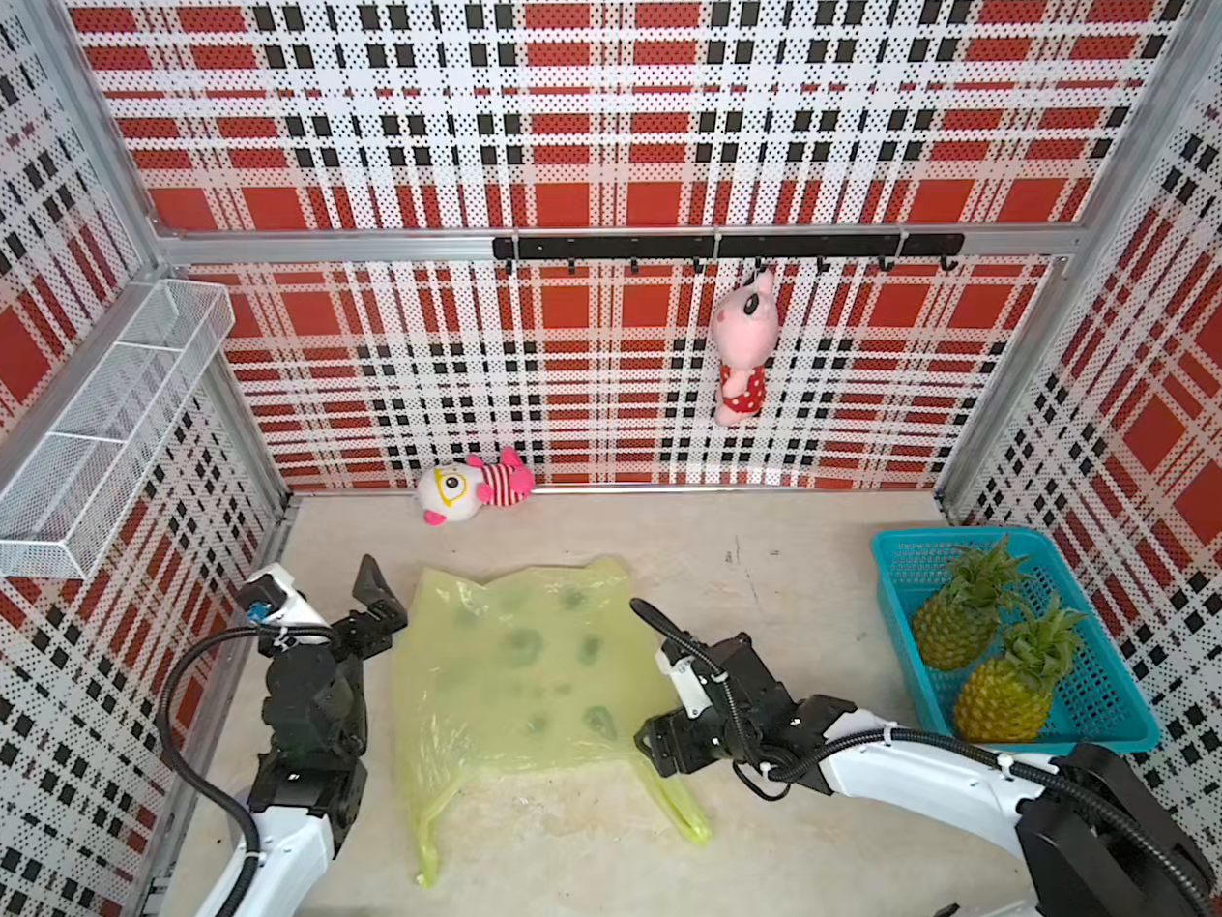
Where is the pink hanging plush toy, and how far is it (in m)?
(742, 324), 0.923 m
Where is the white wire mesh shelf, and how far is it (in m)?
(56, 513), 0.702 m
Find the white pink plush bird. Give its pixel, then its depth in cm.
(448, 493), 114.2 cm
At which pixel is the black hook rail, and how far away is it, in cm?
(632, 251), 89.9 cm
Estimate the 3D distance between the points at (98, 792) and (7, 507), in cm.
35.7
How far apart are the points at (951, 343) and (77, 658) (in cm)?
122.3
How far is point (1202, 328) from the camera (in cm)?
77.3
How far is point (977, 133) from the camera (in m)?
0.832
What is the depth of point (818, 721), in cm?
63.9
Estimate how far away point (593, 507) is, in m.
1.228
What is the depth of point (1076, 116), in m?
0.820
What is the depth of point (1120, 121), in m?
0.823
